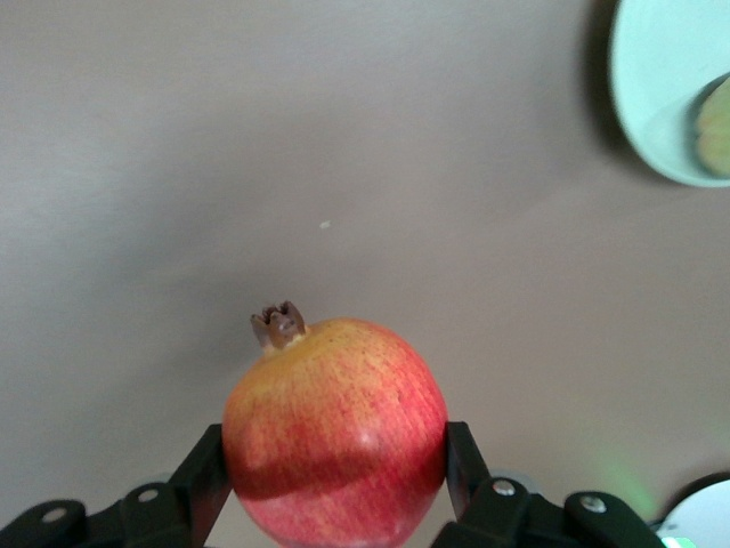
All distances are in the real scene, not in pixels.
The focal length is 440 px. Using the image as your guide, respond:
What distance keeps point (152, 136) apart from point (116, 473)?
0.329 metres

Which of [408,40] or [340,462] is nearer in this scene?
[340,462]

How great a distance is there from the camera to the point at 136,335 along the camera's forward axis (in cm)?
36.8

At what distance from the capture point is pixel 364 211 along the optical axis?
34.3 cm

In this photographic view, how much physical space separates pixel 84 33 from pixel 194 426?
326 mm

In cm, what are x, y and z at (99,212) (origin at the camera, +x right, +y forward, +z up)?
(-19.8, 32.4, 4.7)

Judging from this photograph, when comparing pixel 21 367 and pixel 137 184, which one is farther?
pixel 21 367

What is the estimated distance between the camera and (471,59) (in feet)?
1.000

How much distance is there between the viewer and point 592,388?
1.458 ft

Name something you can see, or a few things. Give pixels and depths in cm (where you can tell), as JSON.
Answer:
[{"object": "pomegranate", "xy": [333, 424], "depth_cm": 12.1}, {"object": "peach", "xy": [718, 127]}, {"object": "green plate", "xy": [656, 93], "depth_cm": 31.9}]

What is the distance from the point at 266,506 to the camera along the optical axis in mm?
125

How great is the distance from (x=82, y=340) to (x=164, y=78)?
0.739ft

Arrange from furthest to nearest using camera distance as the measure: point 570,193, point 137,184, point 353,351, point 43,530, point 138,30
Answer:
point 570,193 > point 137,184 > point 138,30 > point 353,351 > point 43,530

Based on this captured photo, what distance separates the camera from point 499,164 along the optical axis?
338mm

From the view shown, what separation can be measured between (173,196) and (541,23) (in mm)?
287

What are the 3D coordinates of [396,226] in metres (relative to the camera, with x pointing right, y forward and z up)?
(0.023, 0.351, 0.039)

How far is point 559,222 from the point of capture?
363mm

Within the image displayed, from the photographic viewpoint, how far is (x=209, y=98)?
29.9 cm
